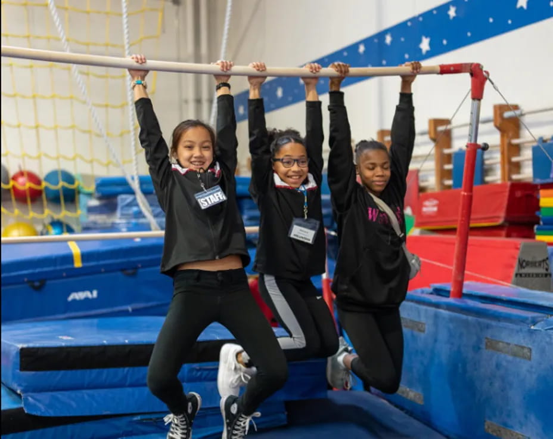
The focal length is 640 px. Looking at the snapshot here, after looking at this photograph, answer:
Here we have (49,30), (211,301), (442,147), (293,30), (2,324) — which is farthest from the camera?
(49,30)

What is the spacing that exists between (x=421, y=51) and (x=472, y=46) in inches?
20.2

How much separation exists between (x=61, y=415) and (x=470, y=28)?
393 cm

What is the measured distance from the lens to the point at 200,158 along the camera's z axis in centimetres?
260

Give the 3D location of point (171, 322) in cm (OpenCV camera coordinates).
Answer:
(-39, 39, 241)

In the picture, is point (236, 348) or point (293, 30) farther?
point (293, 30)

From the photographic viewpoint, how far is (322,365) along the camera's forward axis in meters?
3.45

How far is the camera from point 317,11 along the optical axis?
21.4 ft

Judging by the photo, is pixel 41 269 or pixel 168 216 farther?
pixel 41 269

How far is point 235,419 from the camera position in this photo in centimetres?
269

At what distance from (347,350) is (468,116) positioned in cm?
262

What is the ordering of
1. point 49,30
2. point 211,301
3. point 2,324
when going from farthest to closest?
point 49,30 > point 2,324 > point 211,301

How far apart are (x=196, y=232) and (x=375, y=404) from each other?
1.63 metres

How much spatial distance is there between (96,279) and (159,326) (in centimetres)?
120

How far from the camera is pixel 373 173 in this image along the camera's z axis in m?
2.93

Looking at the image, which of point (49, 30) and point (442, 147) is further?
point (49, 30)

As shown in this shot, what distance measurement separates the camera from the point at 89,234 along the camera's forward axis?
14.1 feet

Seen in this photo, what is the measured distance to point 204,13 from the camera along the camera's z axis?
27.8 feet

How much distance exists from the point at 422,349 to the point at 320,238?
0.89 m

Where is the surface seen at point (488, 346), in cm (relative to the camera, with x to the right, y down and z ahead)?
(92, 55, 279)

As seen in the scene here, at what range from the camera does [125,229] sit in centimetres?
620

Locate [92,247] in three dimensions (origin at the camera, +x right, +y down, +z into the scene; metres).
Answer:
(-1.34, 0.20, 4.67)

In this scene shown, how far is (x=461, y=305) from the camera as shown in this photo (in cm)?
295
